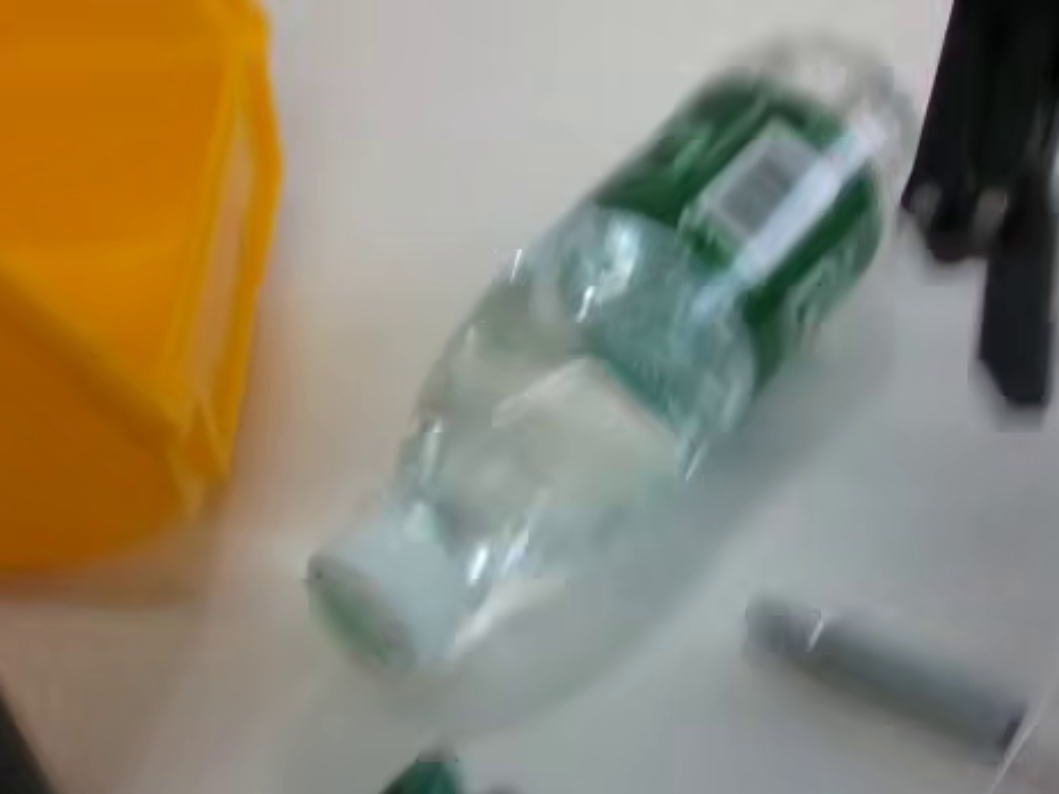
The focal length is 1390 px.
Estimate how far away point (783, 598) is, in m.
0.304
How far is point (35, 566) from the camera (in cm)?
33.3
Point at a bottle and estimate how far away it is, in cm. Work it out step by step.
Location: (627, 337)
Edge pixels: (508, 266), (715, 443)
Size in the image = √((715 - 508)² + (443 - 266)²) = 272 px
Actual size ≈ 5.9 cm
Depth = focal length · actual size / size in the image = 1390 · 5.9 / 272 = 30.2 cm
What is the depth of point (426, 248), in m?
0.388
